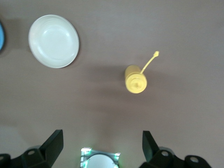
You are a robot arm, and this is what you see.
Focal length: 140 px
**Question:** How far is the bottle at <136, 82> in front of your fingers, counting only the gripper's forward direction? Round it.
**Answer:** 24 centimetres

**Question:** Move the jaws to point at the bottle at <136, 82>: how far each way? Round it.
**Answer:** right by 8 centimetres, then up by 4 centimetres

